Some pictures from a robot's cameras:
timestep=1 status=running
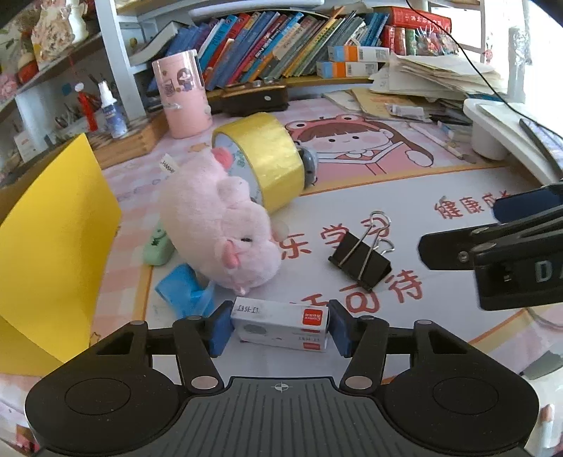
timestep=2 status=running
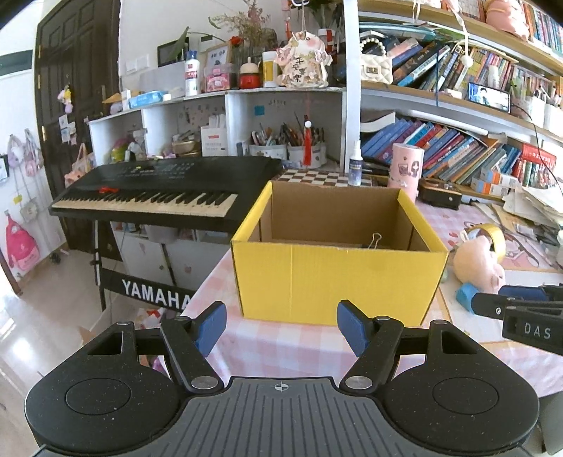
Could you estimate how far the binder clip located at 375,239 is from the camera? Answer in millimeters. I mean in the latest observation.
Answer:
Around 473mm
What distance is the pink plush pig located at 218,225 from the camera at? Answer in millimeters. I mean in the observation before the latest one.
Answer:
Around 161mm
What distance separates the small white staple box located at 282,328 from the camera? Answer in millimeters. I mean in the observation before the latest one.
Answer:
Around 130mm
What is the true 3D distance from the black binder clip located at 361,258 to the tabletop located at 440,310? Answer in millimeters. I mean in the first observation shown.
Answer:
Around 70mm
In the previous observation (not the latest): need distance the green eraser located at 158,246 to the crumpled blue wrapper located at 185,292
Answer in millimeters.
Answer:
Around 73mm
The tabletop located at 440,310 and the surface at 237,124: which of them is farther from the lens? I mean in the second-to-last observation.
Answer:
The surface at 237,124
